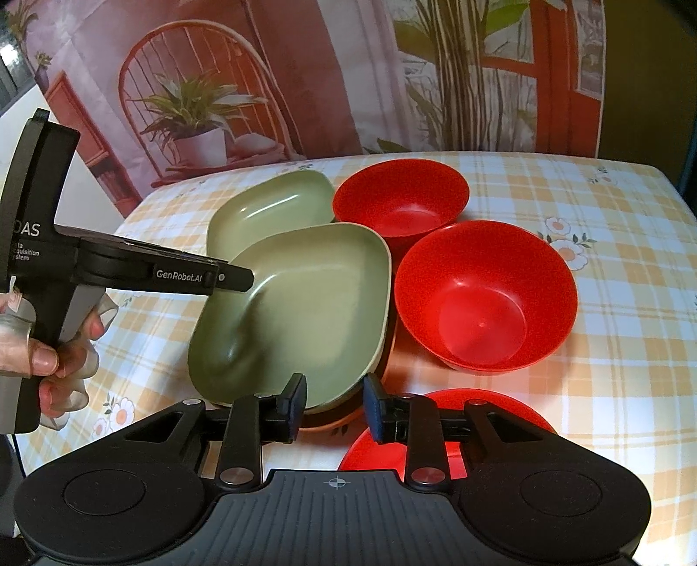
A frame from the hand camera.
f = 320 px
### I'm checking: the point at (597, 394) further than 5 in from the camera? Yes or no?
Yes.

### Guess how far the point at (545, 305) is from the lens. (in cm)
Approx. 18.6 cm.

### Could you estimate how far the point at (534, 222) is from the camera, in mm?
Approx. 264 mm.

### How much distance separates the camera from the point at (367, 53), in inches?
Approx. 14.2 in.

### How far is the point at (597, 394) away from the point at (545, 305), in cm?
Approx. 7.4 cm.

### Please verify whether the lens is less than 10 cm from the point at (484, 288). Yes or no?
No.

